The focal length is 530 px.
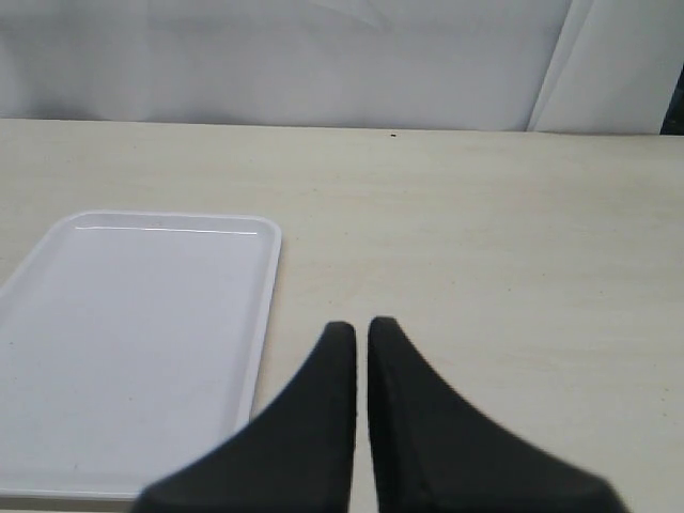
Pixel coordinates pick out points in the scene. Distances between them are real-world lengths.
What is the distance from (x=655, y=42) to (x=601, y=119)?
4.11 inches

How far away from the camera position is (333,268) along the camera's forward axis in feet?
1.470

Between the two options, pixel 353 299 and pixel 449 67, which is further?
pixel 449 67

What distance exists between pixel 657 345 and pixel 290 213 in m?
0.328

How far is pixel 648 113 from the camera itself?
2.251 feet

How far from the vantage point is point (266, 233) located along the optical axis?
48.1 cm

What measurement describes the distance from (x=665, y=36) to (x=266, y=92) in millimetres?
486

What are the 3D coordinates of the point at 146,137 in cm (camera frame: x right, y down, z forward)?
(-23.7, -12.0, 64.8)

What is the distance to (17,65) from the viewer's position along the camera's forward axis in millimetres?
666

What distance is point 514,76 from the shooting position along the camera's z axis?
2.177ft

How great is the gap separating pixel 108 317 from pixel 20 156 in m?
0.309

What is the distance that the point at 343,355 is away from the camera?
3.79 inches

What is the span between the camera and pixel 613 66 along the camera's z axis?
2.129 ft

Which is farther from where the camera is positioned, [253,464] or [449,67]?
[449,67]

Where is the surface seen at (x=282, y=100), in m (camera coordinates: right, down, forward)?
(-0.076, -0.177, 0.693)

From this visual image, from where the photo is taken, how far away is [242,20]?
635 millimetres

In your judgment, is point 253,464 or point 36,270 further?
point 36,270

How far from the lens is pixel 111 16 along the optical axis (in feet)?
2.075

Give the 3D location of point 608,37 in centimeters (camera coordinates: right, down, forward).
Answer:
(31.6, -23.3, 62.8)

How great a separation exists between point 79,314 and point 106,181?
20.6cm

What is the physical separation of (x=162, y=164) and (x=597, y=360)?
46.9cm

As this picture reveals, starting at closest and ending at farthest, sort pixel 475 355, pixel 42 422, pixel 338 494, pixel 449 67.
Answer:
pixel 338 494
pixel 42 422
pixel 475 355
pixel 449 67

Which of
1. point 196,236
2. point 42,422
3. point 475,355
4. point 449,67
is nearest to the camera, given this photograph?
point 42,422
